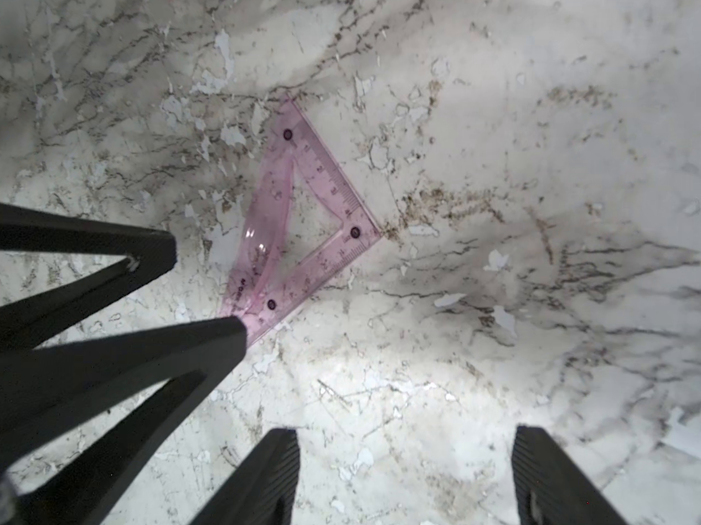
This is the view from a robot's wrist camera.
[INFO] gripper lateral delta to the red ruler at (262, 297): 5.9 cm to the left
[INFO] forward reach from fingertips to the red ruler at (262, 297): 7.2 cm
